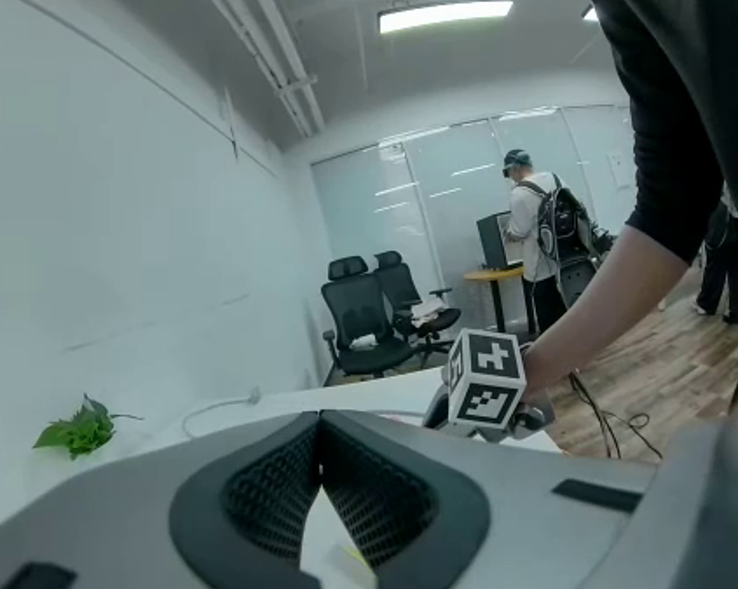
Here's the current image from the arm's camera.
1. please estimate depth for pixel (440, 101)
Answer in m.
Maybe 2.647 m.
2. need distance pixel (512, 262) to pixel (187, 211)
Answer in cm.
Approximately 236.1 cm.
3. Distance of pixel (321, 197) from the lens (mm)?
About 2820 mm from the camera.
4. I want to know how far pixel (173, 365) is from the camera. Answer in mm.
It's roughly 714 mm from the lens.
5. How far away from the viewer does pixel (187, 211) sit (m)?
That's 0.934 m.
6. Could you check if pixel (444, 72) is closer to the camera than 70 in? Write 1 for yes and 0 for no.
0
